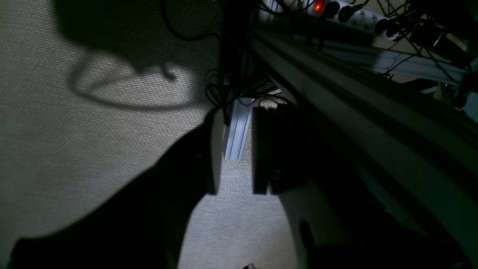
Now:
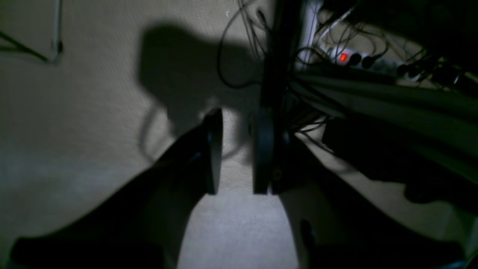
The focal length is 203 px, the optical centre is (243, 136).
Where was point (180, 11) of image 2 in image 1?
out of view
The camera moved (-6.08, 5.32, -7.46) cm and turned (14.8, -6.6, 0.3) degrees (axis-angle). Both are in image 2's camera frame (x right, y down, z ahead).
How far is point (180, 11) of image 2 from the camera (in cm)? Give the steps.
In image 1: out of view, so can't triangulate
Estimated depth: about 30.7 cm
